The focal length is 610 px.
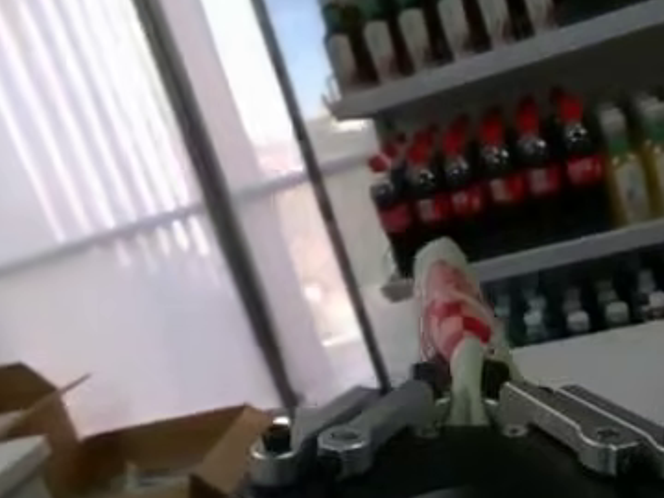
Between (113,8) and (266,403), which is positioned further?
(266,403)

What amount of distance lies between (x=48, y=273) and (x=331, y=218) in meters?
1.607

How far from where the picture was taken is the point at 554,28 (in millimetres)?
990

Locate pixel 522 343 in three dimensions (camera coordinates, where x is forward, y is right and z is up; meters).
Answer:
(1.145, 0.371, -0.184)

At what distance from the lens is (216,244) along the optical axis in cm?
209.8

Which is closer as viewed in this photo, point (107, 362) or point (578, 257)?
point (578, 257)

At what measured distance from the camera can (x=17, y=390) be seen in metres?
2.365

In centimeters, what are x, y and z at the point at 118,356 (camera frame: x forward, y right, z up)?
(235.7, -75.8, -38.8)

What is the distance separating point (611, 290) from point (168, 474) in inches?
67.89

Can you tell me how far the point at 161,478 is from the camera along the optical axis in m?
2.259

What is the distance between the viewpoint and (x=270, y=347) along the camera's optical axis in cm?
211.2

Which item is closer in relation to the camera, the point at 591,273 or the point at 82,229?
the point at 591,273

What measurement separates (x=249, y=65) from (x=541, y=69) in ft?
2.940

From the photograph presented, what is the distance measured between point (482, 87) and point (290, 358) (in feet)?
3.875

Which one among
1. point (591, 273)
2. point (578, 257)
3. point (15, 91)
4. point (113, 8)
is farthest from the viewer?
point (15, 91)

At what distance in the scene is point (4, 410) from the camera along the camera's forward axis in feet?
7.886

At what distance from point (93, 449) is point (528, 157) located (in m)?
1.993

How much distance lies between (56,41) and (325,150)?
960 mm

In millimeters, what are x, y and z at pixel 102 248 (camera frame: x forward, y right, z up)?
(2239, -780, 6)

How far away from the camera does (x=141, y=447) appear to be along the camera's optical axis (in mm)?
2300

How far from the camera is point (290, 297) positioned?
2.057m

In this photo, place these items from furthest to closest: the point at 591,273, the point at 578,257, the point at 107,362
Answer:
the point at 107,362 > the point at 591,273 > the point at 578,257

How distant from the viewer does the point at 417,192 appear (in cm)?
112.7
